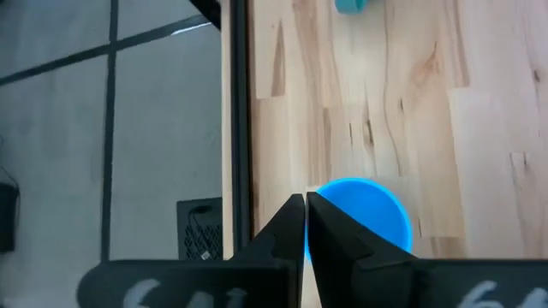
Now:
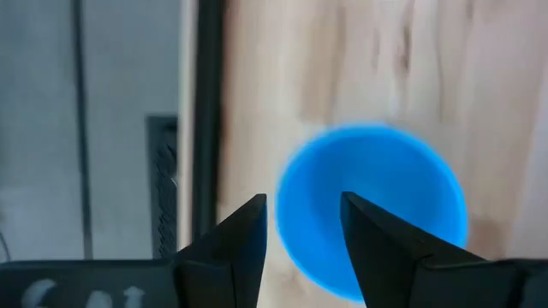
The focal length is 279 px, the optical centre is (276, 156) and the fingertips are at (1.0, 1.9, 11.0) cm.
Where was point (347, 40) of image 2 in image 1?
[332, 132]
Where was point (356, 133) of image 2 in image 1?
[344, 184]
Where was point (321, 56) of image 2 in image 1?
[316, 143]
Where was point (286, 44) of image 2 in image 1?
[293, 138]
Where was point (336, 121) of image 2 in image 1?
[331, 181]
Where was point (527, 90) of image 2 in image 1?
[447, 152]
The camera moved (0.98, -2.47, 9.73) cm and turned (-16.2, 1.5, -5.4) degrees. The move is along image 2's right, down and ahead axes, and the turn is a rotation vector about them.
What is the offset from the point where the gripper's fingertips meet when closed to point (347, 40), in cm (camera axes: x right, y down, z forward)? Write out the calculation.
Same point in image 1: (332, 132)
Lens distortion: small
Without the rotation = (332, 132) rotated by (16.2, -1.5, 5.4) degrees = (334, 54)
Disparity in y = 54 - 40 = 14 px
Pixels from centre = 54 - 156 = -102 px
Depth = (focal length * move down - pixels from centre * move ahead) / disparity = (279 * (-2.47) - (-102) * 9.73) / 14 = (-689.13 - (-992.46)) / 14 = 303.33 / 14 = 21.7 cm
Right of the camera = (x - centre x) * depth / focal length = (347 - 276) * 21.7 / 279 = 5.5 cm
Down from the camera = (y - centre y) * depth / focal length = (40 - 156) * 21.7 / 279 = -9.0 cm
Offset = (right, down, depth) - fingertips = (5.5, -9.0, 21.7) - (1.0, 1.9, 11.0) = (4.5, -10.9, 10.7) cm
Between the fingers? no
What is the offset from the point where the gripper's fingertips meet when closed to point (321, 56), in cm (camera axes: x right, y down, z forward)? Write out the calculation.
Same point in image 1: (316, 143)
Lens distortion: small
Without the rotation = (316, 143) rotated by (16.2, -1.5, 5.4) degrees = (315, 65)
Disparity in y = 65 - 56 = 9 px, too small to triangulate
Depth by eye ~ 21.5 cm
Right of the camera = (x - centre x) * depth / focal length = (321 - 276) * 21.5 / 279 = 3.5 cm
Down from the camera = (y - centre y) * depth / focal length = (56 - 156) * 21.5 / 279 = -7.7 cm
Offset = (right, down, depth) - fingertips = (3.5, -7.7, 21.5) - (1.0, 1.9, 11.0) = (2.5, -9.6, 10.5) cm
Between the fingers? no
